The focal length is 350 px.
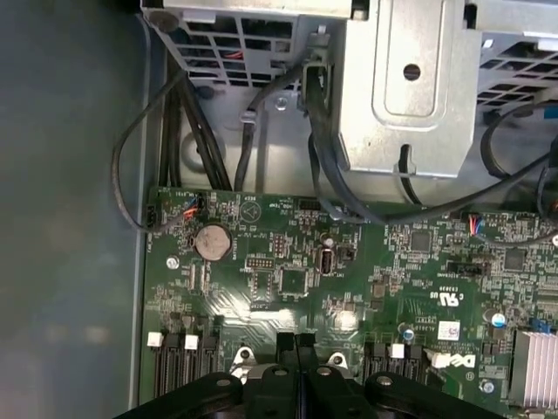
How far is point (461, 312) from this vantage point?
0.208 metres

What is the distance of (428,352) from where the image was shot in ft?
0.647

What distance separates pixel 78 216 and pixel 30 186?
0.105ft

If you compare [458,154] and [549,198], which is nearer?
[458,154]

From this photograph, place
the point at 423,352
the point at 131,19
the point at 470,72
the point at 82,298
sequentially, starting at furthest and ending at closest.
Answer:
the point at 423,352, the point at 131,19, the point at 82,298, the point at 470,72

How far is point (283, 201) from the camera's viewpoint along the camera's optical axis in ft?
0.670

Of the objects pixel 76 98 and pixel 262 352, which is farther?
pixel 262 352

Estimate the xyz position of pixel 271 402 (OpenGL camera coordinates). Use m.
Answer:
(-0.001, -0.050, -0.091)

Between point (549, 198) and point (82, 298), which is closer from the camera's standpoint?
point (82, 298)

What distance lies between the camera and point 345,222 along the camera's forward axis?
20.5 centimetres

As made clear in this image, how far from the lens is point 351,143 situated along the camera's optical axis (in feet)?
0.398

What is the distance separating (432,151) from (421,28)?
0.043 m

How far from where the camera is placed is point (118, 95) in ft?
0.526

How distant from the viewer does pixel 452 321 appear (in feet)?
0.682

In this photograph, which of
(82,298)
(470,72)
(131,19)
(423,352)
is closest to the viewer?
(470,72)

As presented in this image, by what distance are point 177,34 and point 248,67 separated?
0.135ft

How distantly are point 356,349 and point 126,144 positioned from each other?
0.173m

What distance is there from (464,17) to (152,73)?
0.155m

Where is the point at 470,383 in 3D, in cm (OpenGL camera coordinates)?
(11.9, -10.4, -21.0)

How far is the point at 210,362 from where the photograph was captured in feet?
0.671

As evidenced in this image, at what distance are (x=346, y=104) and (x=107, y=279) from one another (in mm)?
134

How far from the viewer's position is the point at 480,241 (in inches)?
8.13

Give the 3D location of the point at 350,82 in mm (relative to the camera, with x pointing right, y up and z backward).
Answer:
(26, 46, -121)
